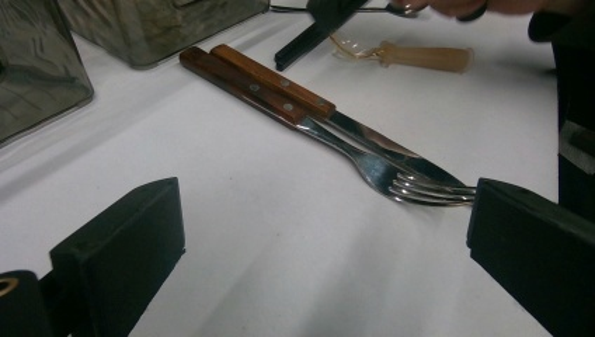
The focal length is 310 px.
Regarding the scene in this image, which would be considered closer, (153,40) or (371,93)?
(153,40)

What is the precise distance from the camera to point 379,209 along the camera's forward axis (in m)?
0.16

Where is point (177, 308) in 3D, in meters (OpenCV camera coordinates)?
(-0.047, 0.054, 0.118)

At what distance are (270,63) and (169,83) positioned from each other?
2.96 inches

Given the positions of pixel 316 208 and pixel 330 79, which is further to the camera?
pixel 330 79

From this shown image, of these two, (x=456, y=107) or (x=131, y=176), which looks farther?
(x=456, y=107)

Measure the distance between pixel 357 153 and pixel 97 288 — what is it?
14.6 cm

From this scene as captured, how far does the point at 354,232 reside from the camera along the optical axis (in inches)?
5.95

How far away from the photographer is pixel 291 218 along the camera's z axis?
151mm

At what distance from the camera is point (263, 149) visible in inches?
6.94

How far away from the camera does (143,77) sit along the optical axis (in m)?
0.20

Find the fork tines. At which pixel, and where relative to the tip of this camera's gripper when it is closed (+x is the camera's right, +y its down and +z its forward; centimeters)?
[428, 190], offset (6.4, 0.5, 5.6)

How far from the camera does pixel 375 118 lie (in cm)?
20.9

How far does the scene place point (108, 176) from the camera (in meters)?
0.15

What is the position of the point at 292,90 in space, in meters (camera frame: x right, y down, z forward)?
(-0.003, -0.051, 0.199)

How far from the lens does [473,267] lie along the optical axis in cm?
14.8

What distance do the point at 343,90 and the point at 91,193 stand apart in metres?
0.17

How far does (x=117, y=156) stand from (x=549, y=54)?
418mm
